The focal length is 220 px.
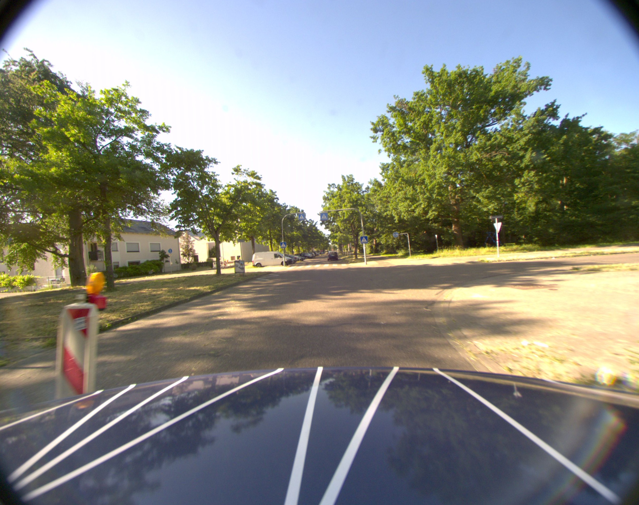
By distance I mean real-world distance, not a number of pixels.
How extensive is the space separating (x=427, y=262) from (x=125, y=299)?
20.5 metres

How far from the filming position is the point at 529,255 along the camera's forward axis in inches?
716

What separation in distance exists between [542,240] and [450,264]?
61.1ft

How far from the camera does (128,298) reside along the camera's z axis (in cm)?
979

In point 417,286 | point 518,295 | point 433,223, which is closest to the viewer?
point 518,295

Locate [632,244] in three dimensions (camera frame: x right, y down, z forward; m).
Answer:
(26.51, -0.88, 19.08)

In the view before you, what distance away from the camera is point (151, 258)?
125 ft

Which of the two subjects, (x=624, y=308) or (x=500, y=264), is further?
(x=500, y=264)

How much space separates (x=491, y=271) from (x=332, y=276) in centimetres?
857

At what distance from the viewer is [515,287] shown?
7658mm

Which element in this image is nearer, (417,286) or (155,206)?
(417,286)

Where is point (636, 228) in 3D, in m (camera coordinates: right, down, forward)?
(28.80, -2.45, 20.47)

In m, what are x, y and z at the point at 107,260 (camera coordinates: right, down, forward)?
(-11.39, 0.31, 11.99)

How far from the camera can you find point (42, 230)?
16.3 metres

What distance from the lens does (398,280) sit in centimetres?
1087

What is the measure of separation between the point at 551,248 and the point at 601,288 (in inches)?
840

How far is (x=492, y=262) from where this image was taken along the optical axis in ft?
52.4

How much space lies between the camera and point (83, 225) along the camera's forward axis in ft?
56.4

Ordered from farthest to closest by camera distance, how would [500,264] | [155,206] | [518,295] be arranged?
[155,206] > [500,264] > [518,295]

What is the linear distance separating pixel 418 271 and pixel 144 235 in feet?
139

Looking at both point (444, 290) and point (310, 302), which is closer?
point (310, 302)

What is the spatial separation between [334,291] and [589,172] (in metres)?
38.5

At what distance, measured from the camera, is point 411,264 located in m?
19.1
